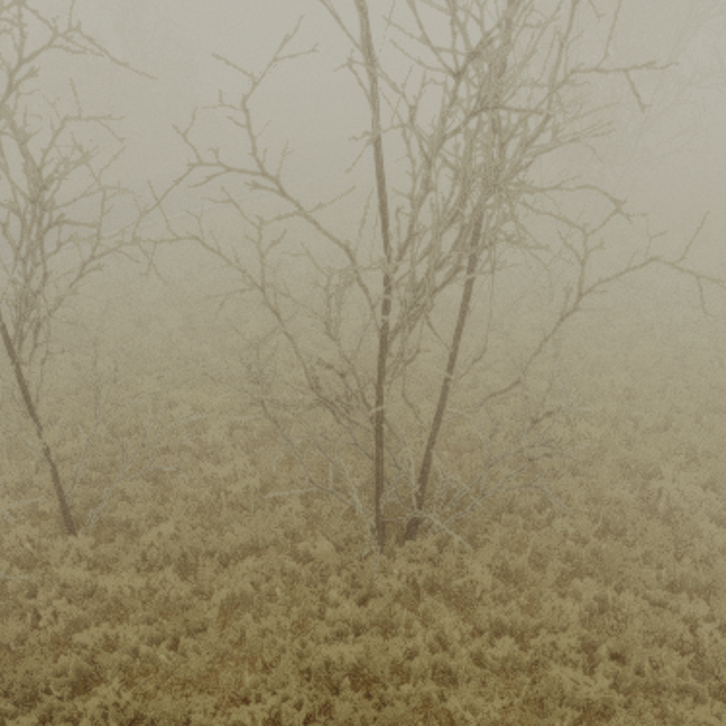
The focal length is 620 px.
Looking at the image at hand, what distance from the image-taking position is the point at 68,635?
26.7ft

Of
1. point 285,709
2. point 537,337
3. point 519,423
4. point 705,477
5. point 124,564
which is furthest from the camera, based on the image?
point 537,337

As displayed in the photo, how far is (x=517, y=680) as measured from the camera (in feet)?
25.1

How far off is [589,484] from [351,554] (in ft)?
13.7

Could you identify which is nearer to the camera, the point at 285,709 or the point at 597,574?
the point at 285,709

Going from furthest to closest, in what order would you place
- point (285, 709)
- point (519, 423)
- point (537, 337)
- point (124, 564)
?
1. point (537, 337)
2. point (519, 423)
3. point (124, 564)
4. point (285, 709)

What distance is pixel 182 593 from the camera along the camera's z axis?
8.48 metres

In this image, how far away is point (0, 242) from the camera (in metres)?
21.6

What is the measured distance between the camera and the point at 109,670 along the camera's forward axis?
24.3 feet

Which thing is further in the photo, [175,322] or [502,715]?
[175,322]

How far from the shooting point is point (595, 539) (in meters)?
9.65

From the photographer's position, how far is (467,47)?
776 cm

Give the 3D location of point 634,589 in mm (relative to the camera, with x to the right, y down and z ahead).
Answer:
(3895, 3296, 8998)

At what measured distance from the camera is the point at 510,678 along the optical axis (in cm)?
765

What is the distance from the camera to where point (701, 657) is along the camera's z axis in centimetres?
814

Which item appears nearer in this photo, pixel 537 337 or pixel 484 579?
pixel 484 579

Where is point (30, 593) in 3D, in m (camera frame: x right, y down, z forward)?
(-4.91, 3.40, 8.71)

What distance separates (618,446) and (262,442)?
6.71 meters

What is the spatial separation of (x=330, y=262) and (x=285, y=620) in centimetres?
1456

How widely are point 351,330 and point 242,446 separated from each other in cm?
541

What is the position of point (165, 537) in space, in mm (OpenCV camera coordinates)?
(-3006, 2654, 9112)

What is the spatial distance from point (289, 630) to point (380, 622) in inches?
49.6

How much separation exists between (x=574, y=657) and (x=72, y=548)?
282 inches
